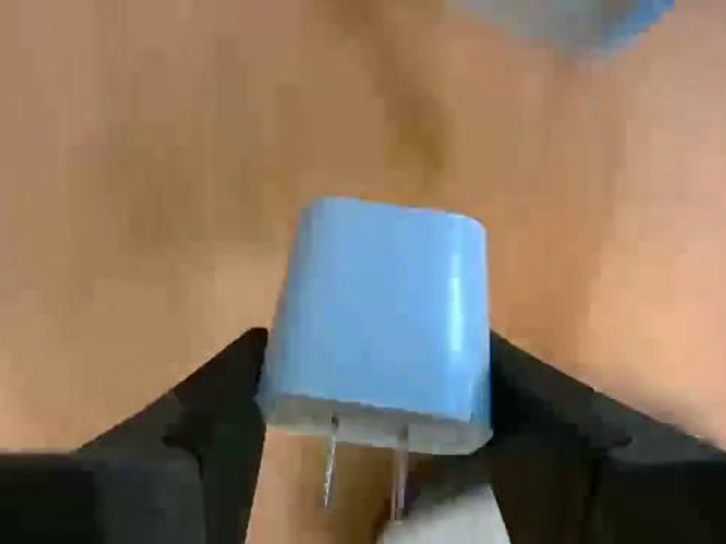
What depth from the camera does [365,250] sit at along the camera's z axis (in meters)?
0.09

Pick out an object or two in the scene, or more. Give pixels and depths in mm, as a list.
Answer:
- light blue plug adapter [378,333]: 80 mm

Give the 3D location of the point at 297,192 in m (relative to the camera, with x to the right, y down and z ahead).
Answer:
(-0.020, -0.024, 0.146)

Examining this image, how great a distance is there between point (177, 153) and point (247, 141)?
0.02 m

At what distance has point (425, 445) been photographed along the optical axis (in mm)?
89

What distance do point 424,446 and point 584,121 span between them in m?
0.11

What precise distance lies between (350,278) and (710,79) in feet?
0.43

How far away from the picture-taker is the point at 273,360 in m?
0.08

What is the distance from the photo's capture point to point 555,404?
0.238ft

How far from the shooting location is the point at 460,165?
14.8 cm

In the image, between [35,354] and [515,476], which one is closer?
[515,476]

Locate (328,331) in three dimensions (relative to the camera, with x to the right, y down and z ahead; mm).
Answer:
(-6, 10, 79)

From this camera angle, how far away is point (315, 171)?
0.14 metres

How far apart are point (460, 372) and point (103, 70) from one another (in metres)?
0.12

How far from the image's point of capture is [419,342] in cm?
8.0

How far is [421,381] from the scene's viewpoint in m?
0.08

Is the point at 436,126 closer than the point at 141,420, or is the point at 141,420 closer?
the point at 141,420
